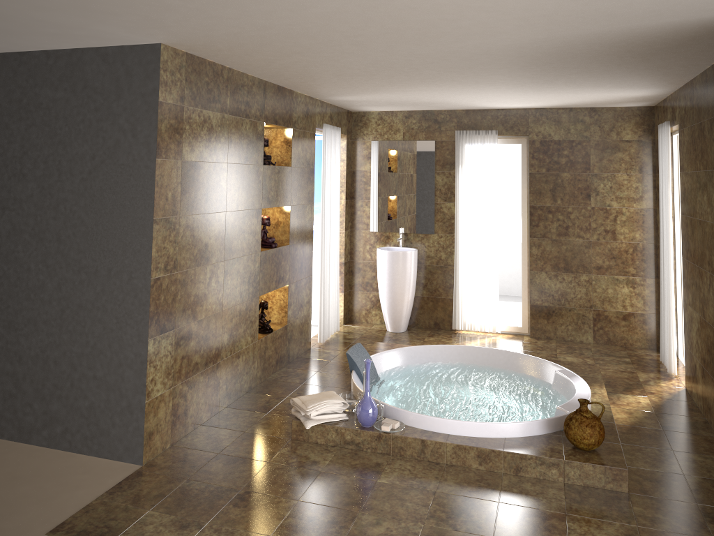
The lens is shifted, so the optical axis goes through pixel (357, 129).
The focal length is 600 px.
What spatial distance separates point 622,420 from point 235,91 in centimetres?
369

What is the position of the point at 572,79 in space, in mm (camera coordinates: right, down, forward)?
(1710, -396, 4774)

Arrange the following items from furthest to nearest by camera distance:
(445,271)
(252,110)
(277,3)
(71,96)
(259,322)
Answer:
(445,271) → (259,322) → (252,110) → (71,96) → (277,3)

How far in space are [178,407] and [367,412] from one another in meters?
1.21

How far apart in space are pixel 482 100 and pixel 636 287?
254 centimetres

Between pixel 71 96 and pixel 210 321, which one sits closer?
pixel 71 96

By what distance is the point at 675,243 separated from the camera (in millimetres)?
5970

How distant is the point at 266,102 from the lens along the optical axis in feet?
16.7

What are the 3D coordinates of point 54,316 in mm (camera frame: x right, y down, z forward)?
(-1904, 1175, 3786)

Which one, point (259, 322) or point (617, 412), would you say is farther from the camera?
point (259, 322)

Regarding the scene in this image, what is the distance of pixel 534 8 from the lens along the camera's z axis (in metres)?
2.84

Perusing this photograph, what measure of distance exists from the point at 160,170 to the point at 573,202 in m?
4.55

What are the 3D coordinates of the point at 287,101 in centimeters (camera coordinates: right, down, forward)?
(-64, -25, 552)

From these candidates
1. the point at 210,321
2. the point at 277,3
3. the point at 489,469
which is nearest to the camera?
the point at 277,3

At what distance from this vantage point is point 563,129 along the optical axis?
660cm

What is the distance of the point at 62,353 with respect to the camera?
3.75 m

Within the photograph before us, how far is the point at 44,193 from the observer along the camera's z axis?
12.8ft

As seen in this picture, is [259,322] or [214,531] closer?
[214,531]

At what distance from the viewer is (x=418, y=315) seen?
6906 millimetres

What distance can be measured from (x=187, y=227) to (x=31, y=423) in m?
1.52

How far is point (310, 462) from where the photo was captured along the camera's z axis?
3585mm

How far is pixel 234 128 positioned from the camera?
4.57 m

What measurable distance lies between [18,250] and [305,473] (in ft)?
7.51
